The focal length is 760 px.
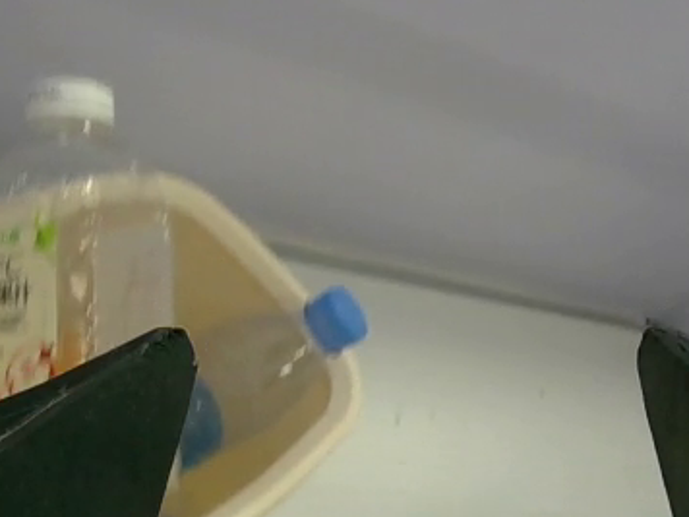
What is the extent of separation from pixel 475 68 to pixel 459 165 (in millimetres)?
127

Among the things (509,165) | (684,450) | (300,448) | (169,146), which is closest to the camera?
(684,450)

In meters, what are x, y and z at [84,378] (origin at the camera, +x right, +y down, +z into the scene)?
(-0.038, 0.018, 0.118)

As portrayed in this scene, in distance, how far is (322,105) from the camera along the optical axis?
758 millimetres

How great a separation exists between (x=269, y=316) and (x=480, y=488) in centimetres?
41.2

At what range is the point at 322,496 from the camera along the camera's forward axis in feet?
2.248

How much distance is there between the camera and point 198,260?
0.478 metres

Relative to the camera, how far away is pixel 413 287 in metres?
0.928

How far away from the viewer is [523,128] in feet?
2.651

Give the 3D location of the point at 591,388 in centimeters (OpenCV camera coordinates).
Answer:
(31.9, 16.8, 94.8)

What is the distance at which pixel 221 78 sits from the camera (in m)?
0.722

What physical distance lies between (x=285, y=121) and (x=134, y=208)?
14.02 inches

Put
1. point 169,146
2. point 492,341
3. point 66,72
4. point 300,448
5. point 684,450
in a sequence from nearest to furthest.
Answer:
point 684,450, point 300,448, point 66,72, point 169,146, point 492,341

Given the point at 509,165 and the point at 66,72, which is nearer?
the point at 66,72

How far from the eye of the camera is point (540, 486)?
801mm

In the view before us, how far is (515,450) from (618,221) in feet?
1.080

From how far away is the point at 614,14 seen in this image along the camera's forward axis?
711mm

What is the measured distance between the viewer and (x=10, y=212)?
0.398 meters

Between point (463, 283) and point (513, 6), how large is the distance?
0.389 meters

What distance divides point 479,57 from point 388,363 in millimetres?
336

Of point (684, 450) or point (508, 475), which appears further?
point (508, 475)

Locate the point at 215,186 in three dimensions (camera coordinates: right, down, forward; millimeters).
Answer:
(-133, -76, 822)
